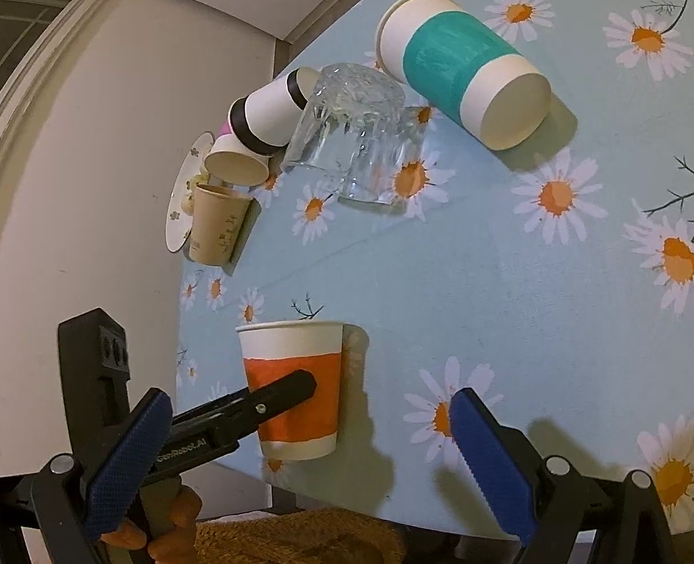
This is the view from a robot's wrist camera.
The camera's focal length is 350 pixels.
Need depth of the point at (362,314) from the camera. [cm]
24.6 centimetres.

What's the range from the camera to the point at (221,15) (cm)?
114.8 centimetres.

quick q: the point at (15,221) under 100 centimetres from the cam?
Yes.

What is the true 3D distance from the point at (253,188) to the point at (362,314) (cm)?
24.3 centimetres.

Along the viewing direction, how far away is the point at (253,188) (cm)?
40.4 centimetres.

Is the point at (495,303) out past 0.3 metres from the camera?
No.

